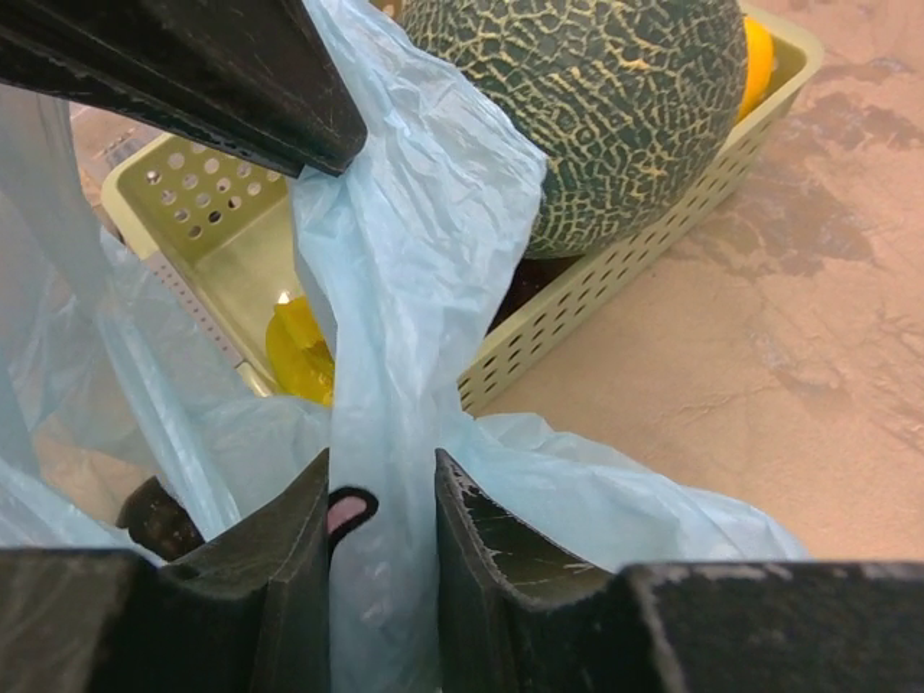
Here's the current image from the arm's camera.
Q1. In a top-bottom mirrored copy of this photo, which side shows the basket seen at (195, 205), left or right?
A1. left

Q2. From the camera's view, which way, right or left, would the melon seen at (612, 75) need to slide to meet the gripper?
A2. left

